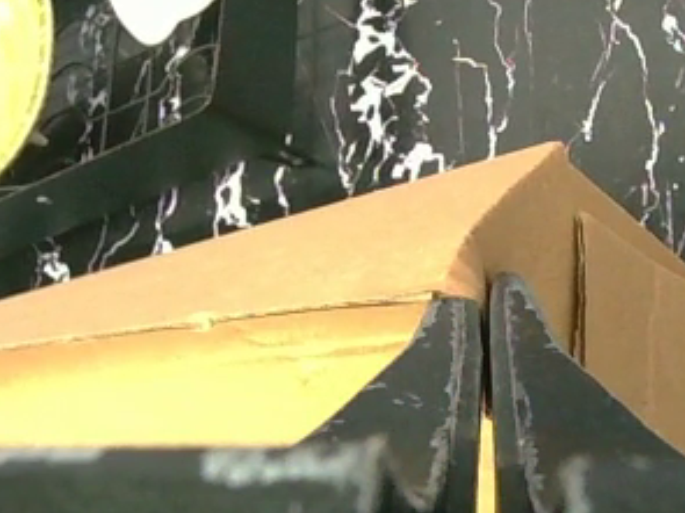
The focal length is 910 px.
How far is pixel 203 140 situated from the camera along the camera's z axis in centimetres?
45.7

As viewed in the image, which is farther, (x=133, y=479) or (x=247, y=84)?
(x=247, y=84)

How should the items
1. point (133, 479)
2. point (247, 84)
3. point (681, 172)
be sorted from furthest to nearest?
point (247, 84)
point (681, 172)
point (133, 479)

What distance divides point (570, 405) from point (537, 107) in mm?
323

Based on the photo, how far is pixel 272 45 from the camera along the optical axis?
467mm

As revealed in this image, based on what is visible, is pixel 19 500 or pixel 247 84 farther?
pixel 247 84

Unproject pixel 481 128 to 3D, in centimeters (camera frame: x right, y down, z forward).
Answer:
(6.4, -5.9, 41.5)

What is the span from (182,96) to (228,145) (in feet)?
0.43

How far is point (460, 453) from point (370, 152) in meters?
0.38

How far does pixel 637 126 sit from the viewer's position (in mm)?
360

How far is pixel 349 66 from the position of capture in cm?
48.6

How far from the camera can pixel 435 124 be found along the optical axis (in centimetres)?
43.5

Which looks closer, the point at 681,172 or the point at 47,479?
the point at 47,479

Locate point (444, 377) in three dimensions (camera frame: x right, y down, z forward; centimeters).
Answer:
(1.1, 1.3, 10.1)

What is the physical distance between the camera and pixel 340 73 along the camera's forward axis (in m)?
0.49

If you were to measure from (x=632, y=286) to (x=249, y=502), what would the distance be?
0.15 metres

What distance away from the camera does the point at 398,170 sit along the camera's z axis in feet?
1.46

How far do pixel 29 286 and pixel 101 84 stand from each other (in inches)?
5.58

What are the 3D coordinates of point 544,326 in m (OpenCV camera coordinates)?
(0.027, 0.009, 0.119)

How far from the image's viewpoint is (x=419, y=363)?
106mm

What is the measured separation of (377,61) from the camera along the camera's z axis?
47.3cm

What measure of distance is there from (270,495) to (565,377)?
70 millimetres

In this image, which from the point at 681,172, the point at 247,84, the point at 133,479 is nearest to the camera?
the point at 133,479
